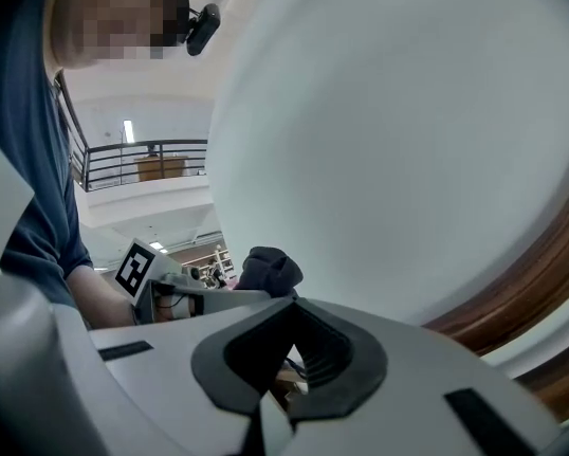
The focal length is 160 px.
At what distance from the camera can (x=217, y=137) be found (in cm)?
63.3

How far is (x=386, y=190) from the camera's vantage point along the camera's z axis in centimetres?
20.4

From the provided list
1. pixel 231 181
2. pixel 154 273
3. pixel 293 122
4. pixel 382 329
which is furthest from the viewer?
pixel 231 181

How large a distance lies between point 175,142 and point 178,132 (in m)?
2.233

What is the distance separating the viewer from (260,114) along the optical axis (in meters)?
0.380

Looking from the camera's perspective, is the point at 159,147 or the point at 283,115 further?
the point at 159,147

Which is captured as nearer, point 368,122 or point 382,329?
point 382,329

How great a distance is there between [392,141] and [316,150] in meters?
0.140

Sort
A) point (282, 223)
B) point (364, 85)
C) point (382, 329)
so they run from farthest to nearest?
1. point (282, 223)
2. point (364, 85)
3. point (382, 329)

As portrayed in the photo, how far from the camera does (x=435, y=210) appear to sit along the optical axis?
0.512 ft

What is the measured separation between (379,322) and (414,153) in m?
0.214

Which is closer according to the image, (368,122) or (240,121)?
(368,122)

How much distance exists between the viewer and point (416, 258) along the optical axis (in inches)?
7.39

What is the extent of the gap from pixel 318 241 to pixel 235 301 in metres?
0.224

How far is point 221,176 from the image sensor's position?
667 millimetres

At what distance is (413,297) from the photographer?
19.9cm

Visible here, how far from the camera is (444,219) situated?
0.486 feet

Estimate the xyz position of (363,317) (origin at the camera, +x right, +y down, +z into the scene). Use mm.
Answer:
(41, 49, 74)

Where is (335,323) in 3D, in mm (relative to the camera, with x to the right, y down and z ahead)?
(25, 49, 73)

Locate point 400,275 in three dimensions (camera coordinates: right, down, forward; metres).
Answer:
(0.182, 0.078, 0.211)

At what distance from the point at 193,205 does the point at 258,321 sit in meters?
2.790

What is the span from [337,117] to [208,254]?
624.2 centimetres

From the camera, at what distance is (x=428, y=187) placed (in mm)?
157
